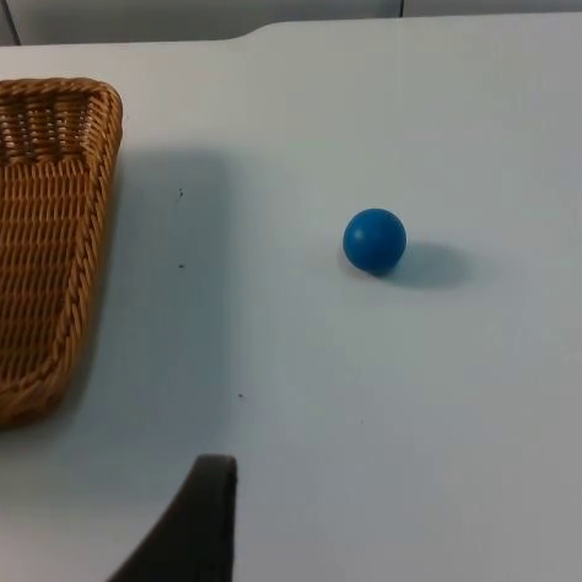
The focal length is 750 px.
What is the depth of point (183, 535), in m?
0.089
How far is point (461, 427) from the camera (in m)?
0.442
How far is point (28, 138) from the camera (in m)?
0.585
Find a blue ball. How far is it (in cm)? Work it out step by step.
Pixel: (373, 237)
Endpoints: (360, 269), (388, 212)
Apparent span = sqrt((388 - 360)^2 + (269 - 212)^2) = 64 px
Real span ≈ 4.3 cm
Depth = focal length * real span / apparent span = 750 * 4.3 / 64 = 50.4 cm
